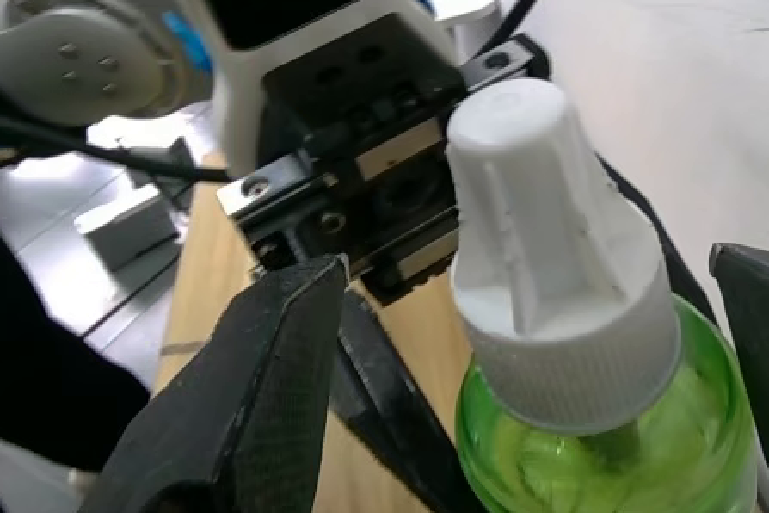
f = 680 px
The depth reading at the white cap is 8 cm.
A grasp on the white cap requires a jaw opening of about 3 cm.
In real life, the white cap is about 5 cm long.
